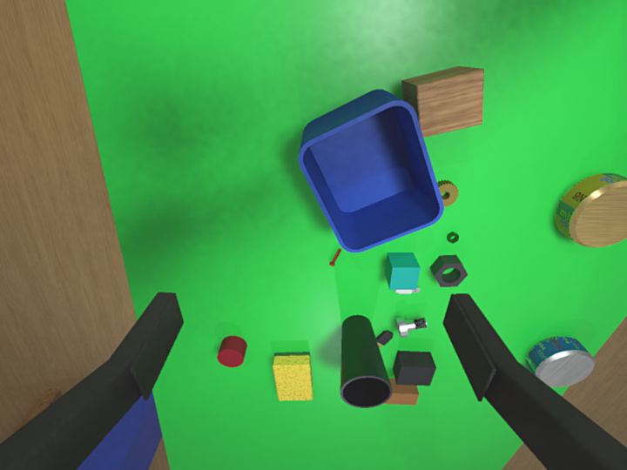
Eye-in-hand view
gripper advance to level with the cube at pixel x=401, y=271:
24 cm
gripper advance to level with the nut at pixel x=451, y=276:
26 cm
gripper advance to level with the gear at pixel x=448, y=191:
26 cm
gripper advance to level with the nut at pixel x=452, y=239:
27 cm
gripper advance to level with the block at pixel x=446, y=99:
22 cm
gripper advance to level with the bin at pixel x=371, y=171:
27 cm
